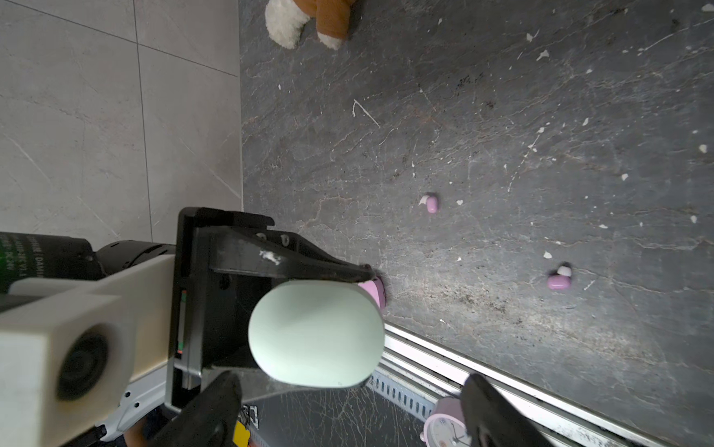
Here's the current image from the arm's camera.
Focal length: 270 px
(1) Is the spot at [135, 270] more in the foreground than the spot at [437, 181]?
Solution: yes
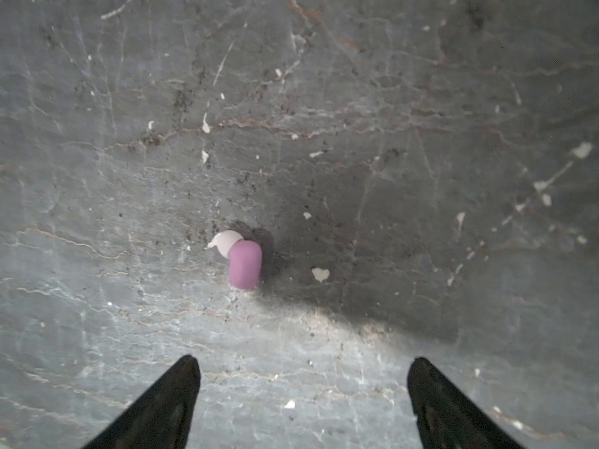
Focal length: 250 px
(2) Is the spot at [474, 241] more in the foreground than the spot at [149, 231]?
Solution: yes
